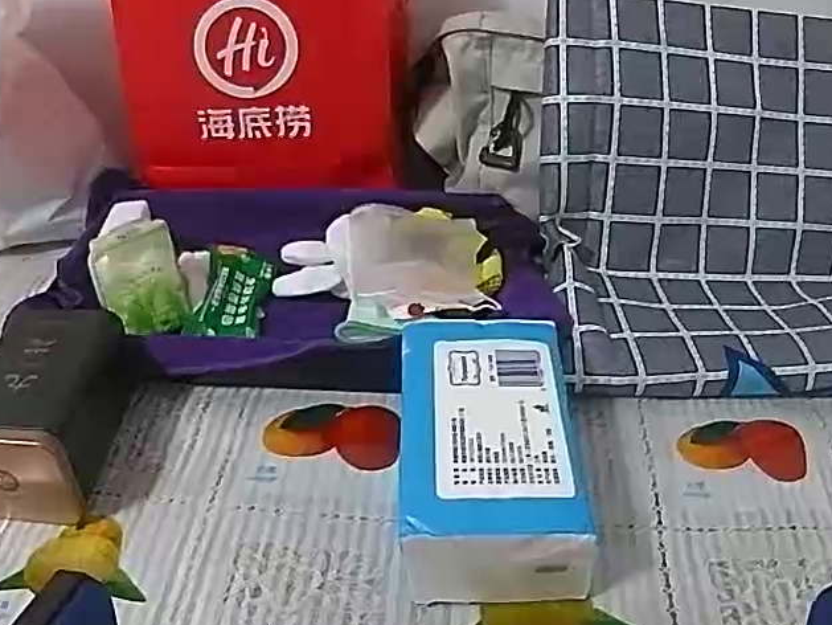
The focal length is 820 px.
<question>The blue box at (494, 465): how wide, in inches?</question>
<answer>approximately 3 in</answer>
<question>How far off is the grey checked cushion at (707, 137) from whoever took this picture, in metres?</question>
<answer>approximately 0.58 m</answer>
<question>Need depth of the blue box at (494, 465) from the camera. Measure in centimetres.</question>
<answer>approximately 38 cm</answer>
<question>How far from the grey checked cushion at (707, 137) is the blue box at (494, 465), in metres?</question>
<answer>approximately 0.33 m</answer>
